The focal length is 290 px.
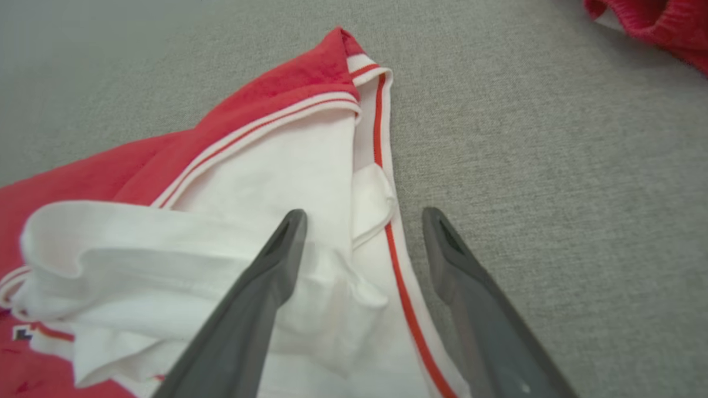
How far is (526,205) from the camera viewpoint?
0.114 metres

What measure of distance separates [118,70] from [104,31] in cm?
14.3

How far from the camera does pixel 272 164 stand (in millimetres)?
113

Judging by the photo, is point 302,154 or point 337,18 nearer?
point 302,154

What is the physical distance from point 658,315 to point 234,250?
0.461 feet

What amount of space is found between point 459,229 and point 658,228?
71mm

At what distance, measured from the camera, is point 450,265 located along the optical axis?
7.9cm

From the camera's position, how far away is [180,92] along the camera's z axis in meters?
0.195

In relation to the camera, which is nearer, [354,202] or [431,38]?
[354,202]

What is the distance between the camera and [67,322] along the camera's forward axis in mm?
100

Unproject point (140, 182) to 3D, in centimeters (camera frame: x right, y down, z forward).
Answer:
(-9.7, -0.8, 12.9)

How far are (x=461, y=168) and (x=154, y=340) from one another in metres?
0.133

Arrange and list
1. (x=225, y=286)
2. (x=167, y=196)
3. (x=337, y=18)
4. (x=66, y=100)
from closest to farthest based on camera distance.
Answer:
1. (x=225, y=286)
2. (x=167, y=196)
3. (x=337, y=18)
4. (x=66, y=100)

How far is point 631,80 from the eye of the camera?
5.24 inches

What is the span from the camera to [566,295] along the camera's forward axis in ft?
0.323

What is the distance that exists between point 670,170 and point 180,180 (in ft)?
0.641

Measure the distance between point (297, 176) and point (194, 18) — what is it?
0.859 feet

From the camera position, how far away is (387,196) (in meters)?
0.110

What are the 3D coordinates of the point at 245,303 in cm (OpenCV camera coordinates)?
(-2.5, 2.5, 6.8)

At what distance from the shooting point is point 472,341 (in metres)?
0.066

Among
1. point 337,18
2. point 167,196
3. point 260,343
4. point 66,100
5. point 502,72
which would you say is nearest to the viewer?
point 260,343

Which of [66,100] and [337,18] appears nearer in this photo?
[337,18]

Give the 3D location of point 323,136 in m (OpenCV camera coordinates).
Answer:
(-0.012, -0.025, 0.115)
